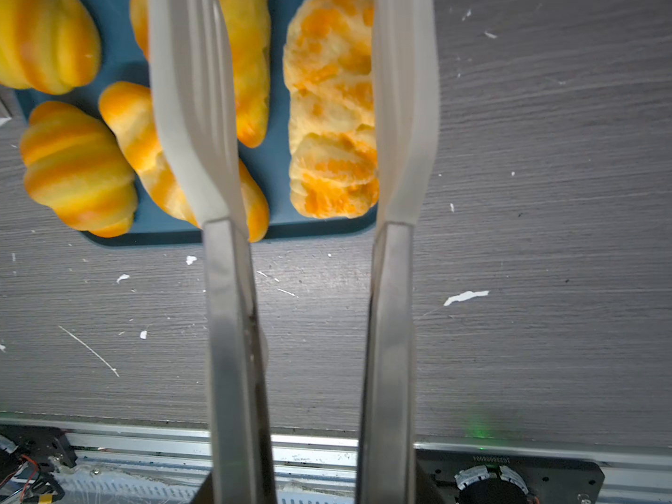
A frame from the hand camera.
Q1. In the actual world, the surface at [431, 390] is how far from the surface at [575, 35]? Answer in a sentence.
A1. The vector from the surface at [431, 390] to the surface at [575, 35] has a length of 26.7 centimeters.

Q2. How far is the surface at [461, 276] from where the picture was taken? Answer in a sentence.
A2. The surface at [461, 276] is at a depth of 25.6 centimeters.

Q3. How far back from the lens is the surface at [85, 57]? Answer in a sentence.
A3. Along the camera's viewing axis, the surface at [85, 57] is 19.5 centimeters out.

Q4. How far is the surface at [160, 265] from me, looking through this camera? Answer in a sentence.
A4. The camera is separated from the surface at [160, 265] by 27.6 centimeters.

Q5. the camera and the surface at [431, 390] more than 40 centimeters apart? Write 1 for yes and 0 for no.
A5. 0

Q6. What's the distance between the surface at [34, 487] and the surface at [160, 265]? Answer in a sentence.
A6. The surface at [160, 265] lies at a distance from the surface at [34, 487] of about 38.8 centimeters.

